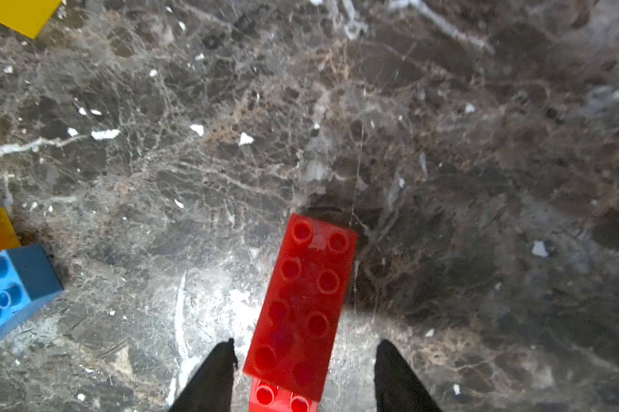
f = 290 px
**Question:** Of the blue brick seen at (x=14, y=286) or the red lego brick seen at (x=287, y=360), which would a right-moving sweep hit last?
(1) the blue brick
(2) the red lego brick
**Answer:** 2

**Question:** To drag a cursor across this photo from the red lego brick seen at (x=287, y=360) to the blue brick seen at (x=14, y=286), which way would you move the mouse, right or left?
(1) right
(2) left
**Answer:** 2

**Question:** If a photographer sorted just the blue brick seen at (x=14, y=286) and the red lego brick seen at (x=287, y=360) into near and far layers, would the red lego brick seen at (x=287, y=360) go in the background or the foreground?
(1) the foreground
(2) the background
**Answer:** 1

